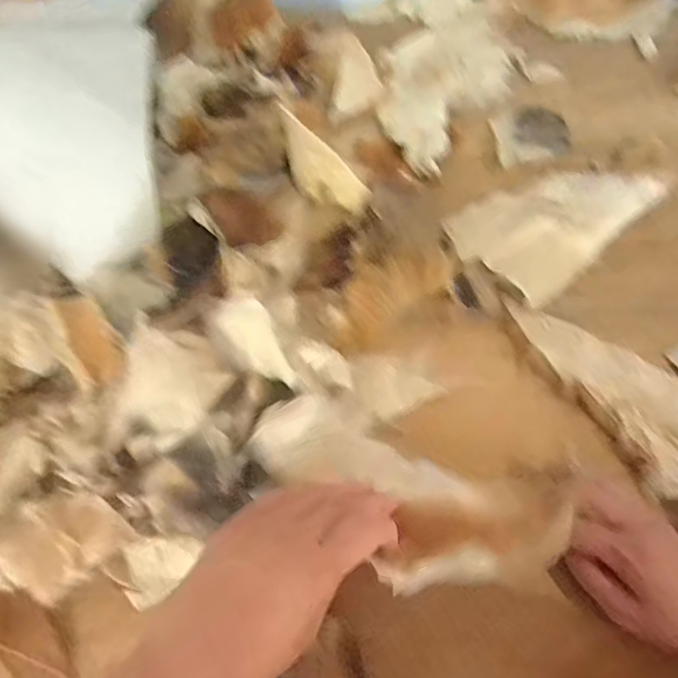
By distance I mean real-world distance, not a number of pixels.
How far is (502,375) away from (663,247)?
0.229 meters

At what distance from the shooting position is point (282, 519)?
1.004 ft

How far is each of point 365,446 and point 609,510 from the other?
0.184 m

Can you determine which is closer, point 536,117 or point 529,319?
point 529,319

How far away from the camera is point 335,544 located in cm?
29.6

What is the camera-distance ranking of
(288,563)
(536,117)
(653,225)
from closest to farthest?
(288,563) → (653,225) → (536,117)

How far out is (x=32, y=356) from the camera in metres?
0.481

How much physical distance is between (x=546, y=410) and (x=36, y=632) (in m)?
0.448

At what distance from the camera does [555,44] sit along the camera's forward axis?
724mm

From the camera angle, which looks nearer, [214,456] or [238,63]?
[214,456]

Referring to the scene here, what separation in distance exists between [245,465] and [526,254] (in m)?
0.334

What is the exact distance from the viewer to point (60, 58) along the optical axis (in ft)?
1.553

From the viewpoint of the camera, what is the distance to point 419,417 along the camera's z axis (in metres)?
0.475

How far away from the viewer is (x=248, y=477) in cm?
44.0

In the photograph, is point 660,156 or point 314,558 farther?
point 660,156

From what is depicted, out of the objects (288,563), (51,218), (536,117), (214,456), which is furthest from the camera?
(536,117)

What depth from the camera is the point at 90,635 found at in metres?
0.402

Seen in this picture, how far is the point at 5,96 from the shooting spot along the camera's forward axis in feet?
1.472

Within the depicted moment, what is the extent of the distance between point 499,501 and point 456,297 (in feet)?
0.739

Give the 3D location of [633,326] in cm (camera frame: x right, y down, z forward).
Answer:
(29.0, -1.2, 52.3)

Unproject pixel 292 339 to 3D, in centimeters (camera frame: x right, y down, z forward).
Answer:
(-4.4, 0.0, 49.8)

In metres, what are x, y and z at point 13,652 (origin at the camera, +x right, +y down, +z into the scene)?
(-0.243, 0.233, 0.395)

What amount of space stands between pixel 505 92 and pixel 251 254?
0.374 meters
